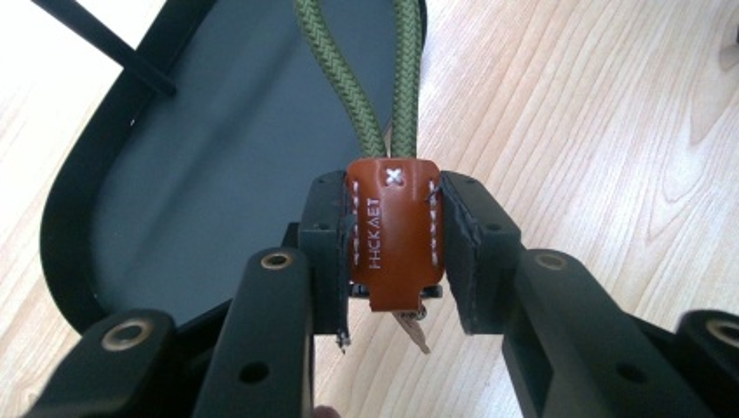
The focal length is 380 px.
Operator: How far away does the dark oval tray seen at (131,201) sit from the point where this was shot? Tell me briefly.
Robot: Estimated at 24.8 cm.
Operator: Camera distance of point (419,370)? Tell me briefly.
Robot: 23.8 cm or so.
Operator: From this vantage point, how far off is point (534,119)? Tell me briefly.
Robot: Around 25.1 cm.
Operator: Given 51 cm, is point (93,296) nearer the camera than that? True or false?
Robot: True.
Operator: Quick one: point (283,267) nearer the lens than point (642,173)? True or false?
Robot: True.
Operator: Give me the range from the camera to point (711,178). Tell me briefly.
Robot: Close to 24.7 cm.
